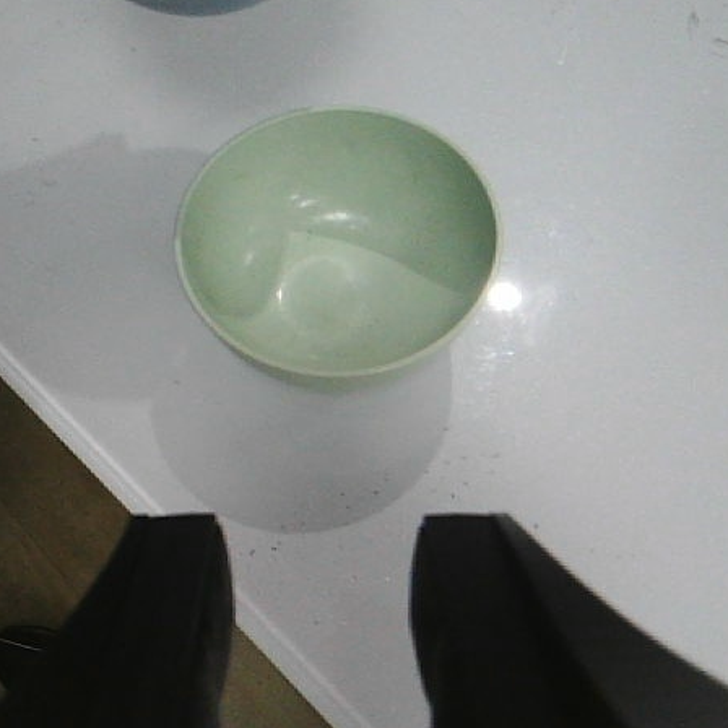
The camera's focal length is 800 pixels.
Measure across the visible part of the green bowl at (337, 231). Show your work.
Actual size ≈ 13.0 cm
Edge pixels: (177, 243), (496, 243)
Size in pixels = 496 − 177 = 319 px
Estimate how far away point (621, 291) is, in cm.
39.6
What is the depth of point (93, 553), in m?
1.158
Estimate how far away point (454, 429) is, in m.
0.362
